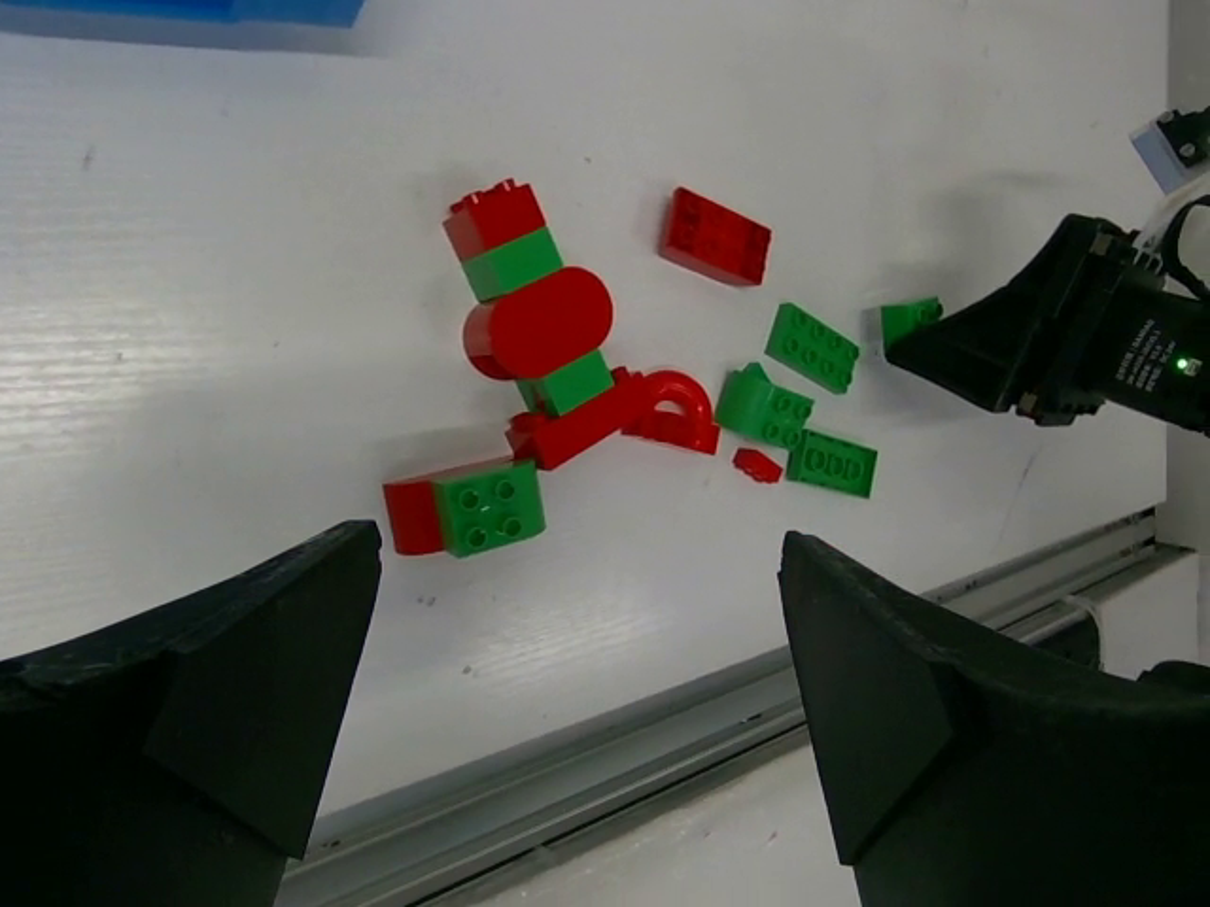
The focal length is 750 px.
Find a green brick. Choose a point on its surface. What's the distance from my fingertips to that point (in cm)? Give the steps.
Where the fingertips would meet: pixel (574, 543), depth ≈ 14.9 cm
Green brick: pixel (804, 344), depth ≈ 43.1 cm
Forward = object depth − fingertip depth = 43.1 − 14.9 = 28.2 cm
Right of the fingertips ≈ 12.2 cm
Down from the fingertips ≈ -8.4 cm
Distance = √(forward² + right² + down²) = √(28.2² + 12.2² + (-8.4)²) = 31.9 cm
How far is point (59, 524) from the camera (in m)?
0.263
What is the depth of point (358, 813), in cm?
32.8
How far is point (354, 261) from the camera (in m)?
0.309
